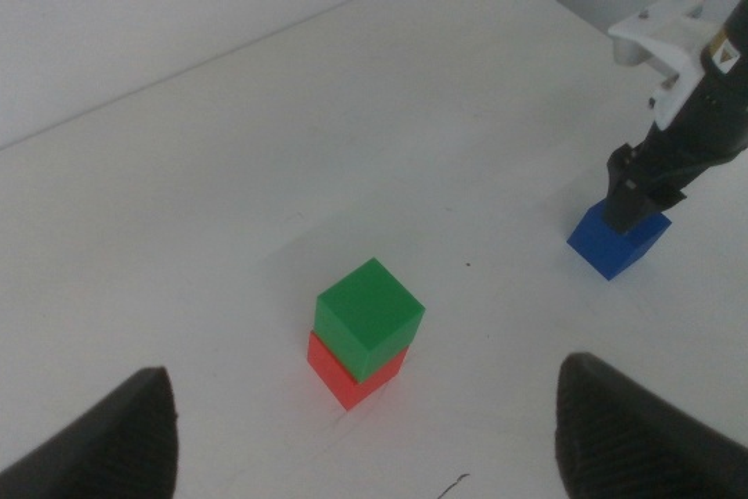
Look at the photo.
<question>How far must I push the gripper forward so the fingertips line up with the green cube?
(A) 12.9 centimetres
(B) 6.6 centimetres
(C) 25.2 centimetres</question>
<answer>C</answer>
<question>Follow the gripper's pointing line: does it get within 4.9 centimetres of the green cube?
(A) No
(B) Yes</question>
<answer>A</answer>
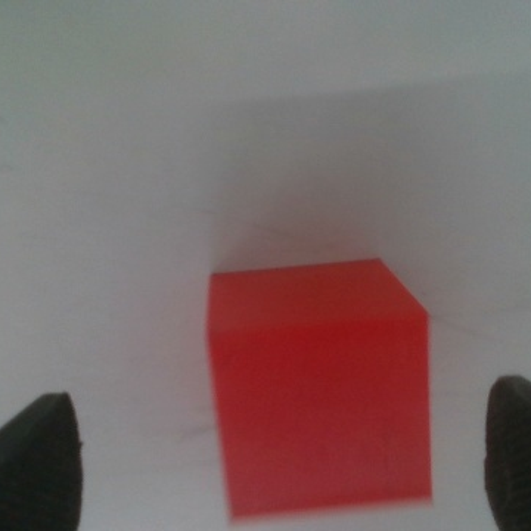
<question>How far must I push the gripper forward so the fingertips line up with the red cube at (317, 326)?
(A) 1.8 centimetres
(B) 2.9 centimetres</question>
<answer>B</answer>
